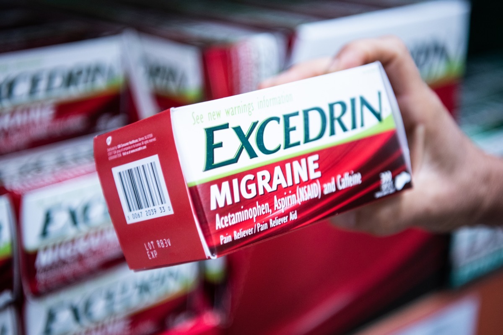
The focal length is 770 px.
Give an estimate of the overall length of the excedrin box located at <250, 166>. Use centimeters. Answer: About 14.5 cm.
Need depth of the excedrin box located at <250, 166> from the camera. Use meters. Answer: I'd estimate 0.364 m.
